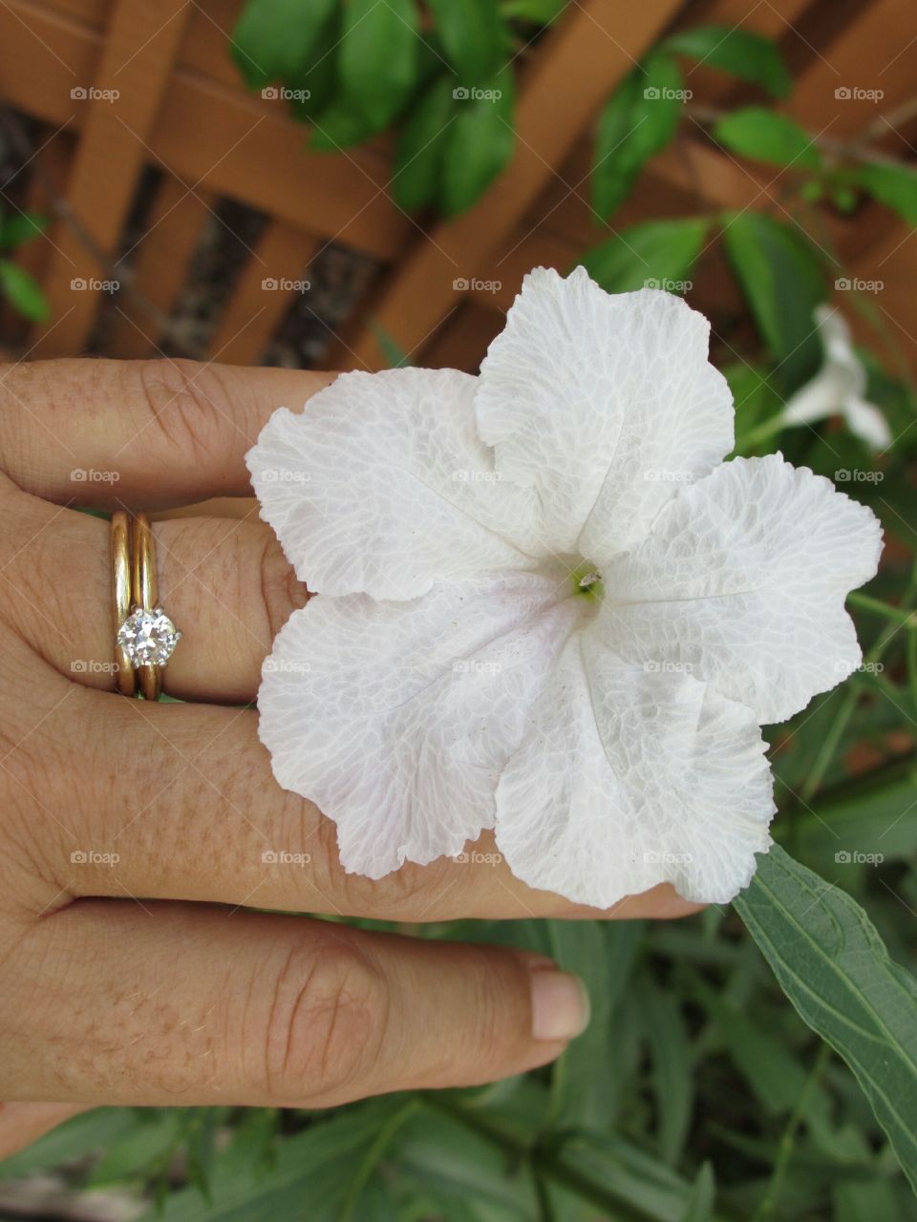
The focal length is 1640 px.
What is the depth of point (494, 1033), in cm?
19.5
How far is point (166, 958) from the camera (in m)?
0.18
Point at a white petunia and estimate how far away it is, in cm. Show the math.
Location: (550, 605)
Opposite edges: (526, 278), (604, 903)
Size in the image = √((604 − 526)² + (903 − 278)²) = 630 px
True size ≈ 6.2 cm
Depth = focal length × true size ÷ size in the image = 1640 × 6.2 ÷ 630 = 16.1 cm
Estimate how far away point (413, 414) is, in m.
0.16
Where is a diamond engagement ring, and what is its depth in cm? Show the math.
Location: (138, 609)
Opposite edges: (123, 514), (148, 699)
Size in the image = √((148 − 123)² + (699 − 514)²) = 187 px
True size ≈ 2.1 cm
Depth = focal length × true size ÷ size in the image = 1640 × 2.1 ÷ 187 = 18.4 cm
